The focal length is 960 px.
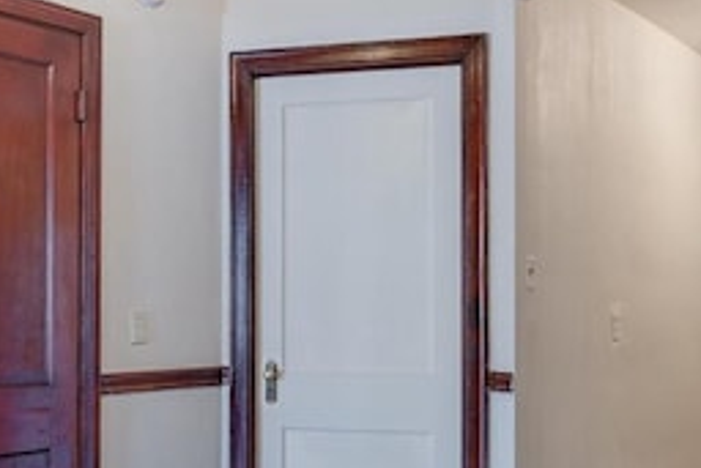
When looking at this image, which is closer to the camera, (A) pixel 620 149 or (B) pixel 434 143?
(B) pixel 434 143

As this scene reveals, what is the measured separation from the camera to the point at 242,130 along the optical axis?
3609mm

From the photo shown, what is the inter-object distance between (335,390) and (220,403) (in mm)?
428

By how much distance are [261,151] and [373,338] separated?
0.81 metres

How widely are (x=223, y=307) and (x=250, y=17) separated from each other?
3.58 ft

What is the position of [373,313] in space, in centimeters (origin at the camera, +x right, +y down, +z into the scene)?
(7, 29, 359)

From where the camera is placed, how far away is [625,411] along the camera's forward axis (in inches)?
175

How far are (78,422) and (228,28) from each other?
5.23 feet

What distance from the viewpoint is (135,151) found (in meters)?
3.26

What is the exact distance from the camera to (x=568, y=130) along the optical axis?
3.97 m

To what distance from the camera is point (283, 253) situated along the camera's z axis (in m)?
3.63

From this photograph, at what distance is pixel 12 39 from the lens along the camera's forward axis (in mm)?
2831

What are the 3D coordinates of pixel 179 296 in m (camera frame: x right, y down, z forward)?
(-0.62, 0.23, 3.42)

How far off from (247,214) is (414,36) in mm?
864

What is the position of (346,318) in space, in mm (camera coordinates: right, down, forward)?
(-24, 315, 3600)

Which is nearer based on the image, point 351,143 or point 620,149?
point 351,143

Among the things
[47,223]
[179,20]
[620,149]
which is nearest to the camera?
[47,223]

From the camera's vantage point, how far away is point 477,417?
3.46 m

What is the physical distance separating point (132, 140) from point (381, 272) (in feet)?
3.36

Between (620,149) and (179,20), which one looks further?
(620,149)

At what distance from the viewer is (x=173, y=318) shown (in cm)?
339

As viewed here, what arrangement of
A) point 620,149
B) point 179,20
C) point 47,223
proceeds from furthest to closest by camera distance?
point 620,149, point 179,20, point 47,223

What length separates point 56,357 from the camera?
9.58 ft
